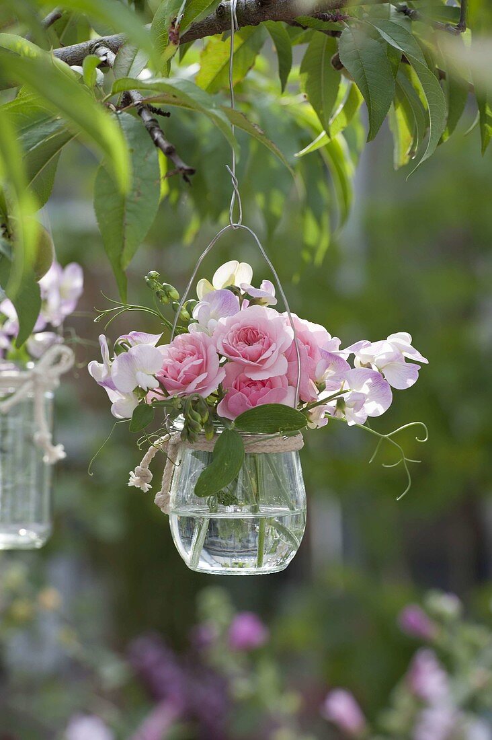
I'm about to grab the hanging glass jar at (x=239, y=508). How wide is it? (in centimetres) Answer in a sentence.

The width of the hanging glass jar at (x=239, y=508) is 8.4 cm.

If I drew a straight line from the pink rose bloom at (x=310, y=356) to the hanging glass jar at (x=239, y=508), how long would it be? (in centimetres) Answer in a sentence.

The actual distance between the pink rose bloom at (x=310, y=356) and the hanging glass jar at (x=239, y=508) is close to 9.8 cm.

I'm about to grab the pink rose bloom at (x=310, y=356). How wide is it? (in centimetres) Answer in a sentence.

The pink rose bloom at (x=310, y=356) is roughly 4.6 cm across.

How wide is the green leaf at (x=130, y=205) where the fingers would close on it? (in centimetres) Answer in a sentence.

Edge to edge, the green leaf at (x=130, y=205) spans 3.5 cm.

what is distance of the tree branch at (x=150, y=122) to the camera
(in centimetres) Answer in a sentence.

Looking through the camera, the tree branch at (x=150, y=122) is about 71.7 cm away.

Which object is bigger overall: the green leaf at (x=130, y=205) or the bouquet of flowers at (x=246, y=367)? Answer in a sentence.

Looking at the green leaf at (x=130, y=205) and the bouquet of flowers at (x=246, y=367), the one that is larger in reality is the bouquet of flowers.

How wide is the tree branch at (x=150, y=122) where the fingers would close on it? (in centimetres) Answer in a sentence.

From the image, the width of the tree branch at (x=150, y=122) is estimated at 0.8 cm.

